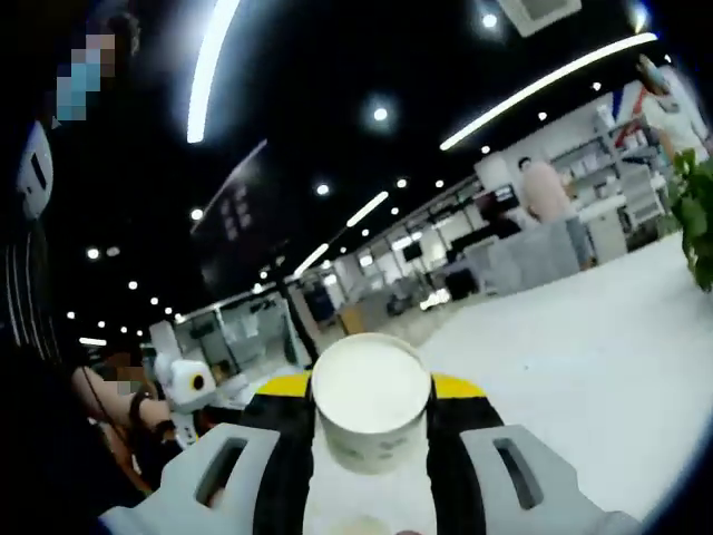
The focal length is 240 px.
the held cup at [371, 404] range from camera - 0.08 m.
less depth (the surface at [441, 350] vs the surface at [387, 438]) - The surface at [387, 438].
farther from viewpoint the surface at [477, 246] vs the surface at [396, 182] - The surface at [396, 182].
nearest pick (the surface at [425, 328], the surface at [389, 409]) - The surface at [389, 409].
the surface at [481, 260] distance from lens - 2.11 m.
